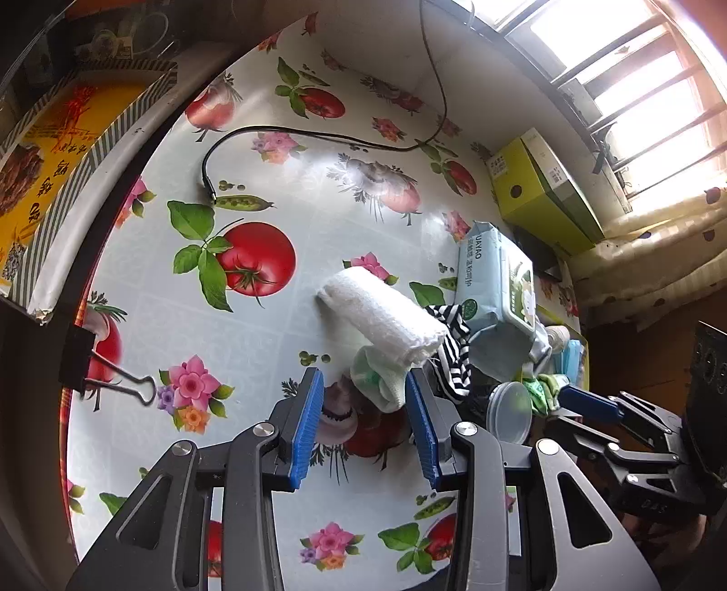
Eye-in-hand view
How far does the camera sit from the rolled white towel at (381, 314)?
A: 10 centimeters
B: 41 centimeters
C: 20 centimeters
C
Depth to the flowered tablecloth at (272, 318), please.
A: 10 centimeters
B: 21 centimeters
B
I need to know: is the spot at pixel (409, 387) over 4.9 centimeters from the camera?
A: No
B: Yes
B
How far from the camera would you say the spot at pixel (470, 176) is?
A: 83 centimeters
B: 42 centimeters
B
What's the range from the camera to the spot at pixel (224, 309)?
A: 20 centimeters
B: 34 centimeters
A
